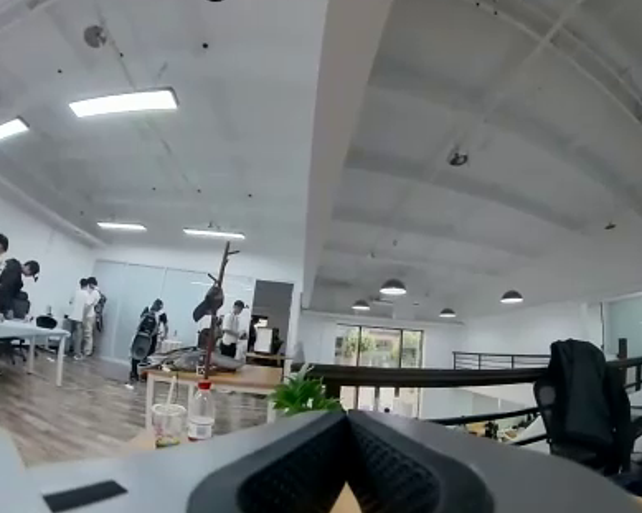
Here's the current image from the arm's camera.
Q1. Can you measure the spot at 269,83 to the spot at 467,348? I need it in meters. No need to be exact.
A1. 8.12 m

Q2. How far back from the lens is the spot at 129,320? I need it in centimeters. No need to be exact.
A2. 484 cm

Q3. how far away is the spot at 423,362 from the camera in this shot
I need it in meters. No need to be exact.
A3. 6.39 m

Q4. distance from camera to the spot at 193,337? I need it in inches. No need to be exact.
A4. 192 in

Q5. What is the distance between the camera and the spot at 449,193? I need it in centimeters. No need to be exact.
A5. 371 cm

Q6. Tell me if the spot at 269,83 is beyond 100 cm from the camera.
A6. yes

